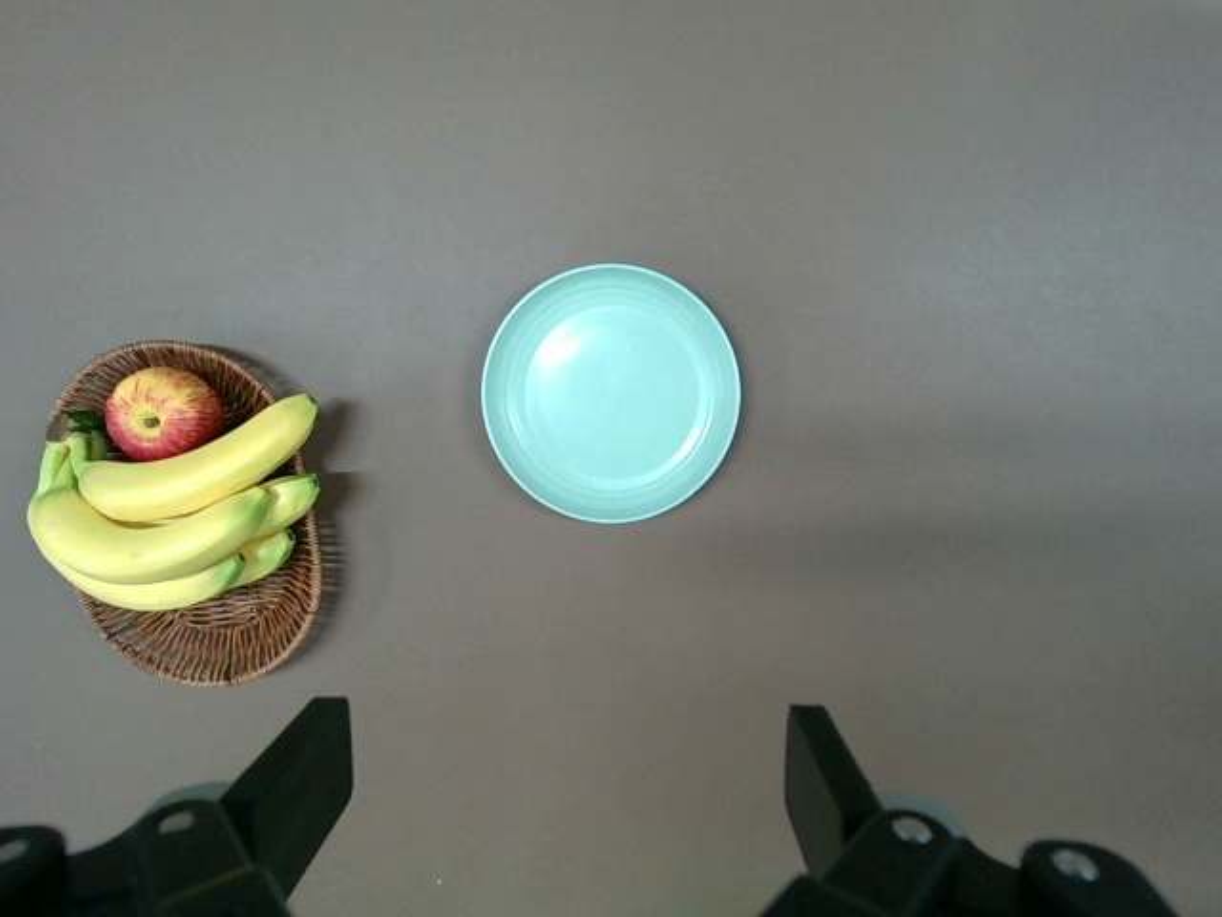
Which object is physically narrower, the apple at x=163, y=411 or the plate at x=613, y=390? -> apple
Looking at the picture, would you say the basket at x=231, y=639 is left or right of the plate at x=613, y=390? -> left
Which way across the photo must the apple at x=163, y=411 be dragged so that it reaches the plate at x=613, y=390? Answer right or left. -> right
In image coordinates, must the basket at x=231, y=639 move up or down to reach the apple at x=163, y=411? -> up
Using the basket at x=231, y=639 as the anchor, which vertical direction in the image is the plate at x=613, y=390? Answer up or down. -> up
